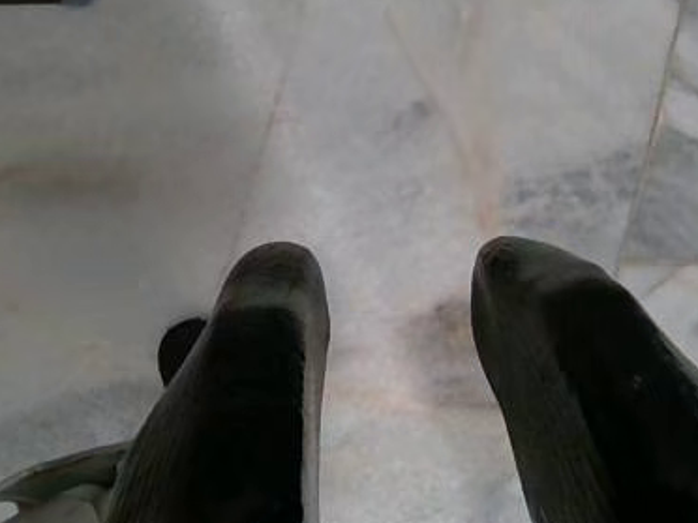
What depth does the camera see the surface at column 68, row 297 at? Give it in centimeters. Just the number.
Answer: 64.4
What is the depth value of the surface at column 92, row 194? Give it in centimeters. Just the number.
Answer: 64.7
What depth would a depth sensor at the camera report for the surface at column 115, row 134? Give it in centimeters. Just the number.
Answer: 64.9
